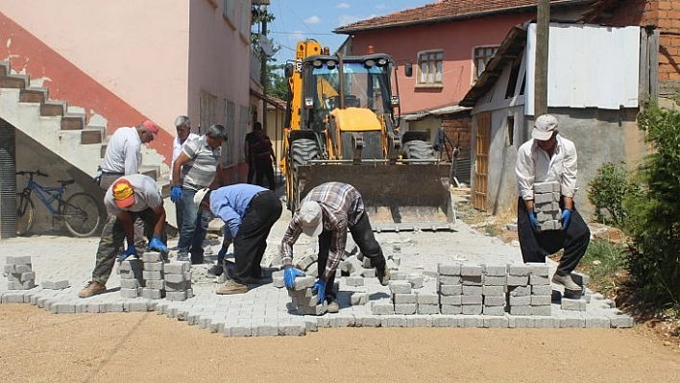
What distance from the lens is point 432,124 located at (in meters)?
26.2

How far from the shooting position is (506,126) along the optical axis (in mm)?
15375

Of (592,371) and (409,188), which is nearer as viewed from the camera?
(592,371)

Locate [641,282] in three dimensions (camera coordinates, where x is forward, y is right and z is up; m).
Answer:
(7.77, 3.11, -0.94)

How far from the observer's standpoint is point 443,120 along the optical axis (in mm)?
25438

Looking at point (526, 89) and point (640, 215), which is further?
point (526, 89)

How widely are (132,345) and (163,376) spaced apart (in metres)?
0.97

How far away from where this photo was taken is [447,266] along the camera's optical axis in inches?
283

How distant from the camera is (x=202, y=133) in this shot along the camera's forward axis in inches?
532

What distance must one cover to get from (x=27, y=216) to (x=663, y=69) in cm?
1135

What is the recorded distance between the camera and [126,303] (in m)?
7.64

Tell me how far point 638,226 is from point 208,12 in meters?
9.86

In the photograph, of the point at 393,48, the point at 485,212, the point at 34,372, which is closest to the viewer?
the point at 34,372

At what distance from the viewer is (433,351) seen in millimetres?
6277

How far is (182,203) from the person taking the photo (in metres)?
9.61

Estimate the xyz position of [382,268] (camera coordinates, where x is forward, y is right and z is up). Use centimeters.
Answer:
(819, 46, -83)

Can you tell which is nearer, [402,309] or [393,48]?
[402,309]

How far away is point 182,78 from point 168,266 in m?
5.36

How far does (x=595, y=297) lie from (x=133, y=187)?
5042mm

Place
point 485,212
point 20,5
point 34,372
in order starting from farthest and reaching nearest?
point 485,212
point 20,5
point 34,372

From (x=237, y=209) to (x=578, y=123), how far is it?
8.17 meters

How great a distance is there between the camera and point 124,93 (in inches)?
490

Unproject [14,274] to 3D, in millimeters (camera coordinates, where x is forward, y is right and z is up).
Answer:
(8250, -3560, -904)
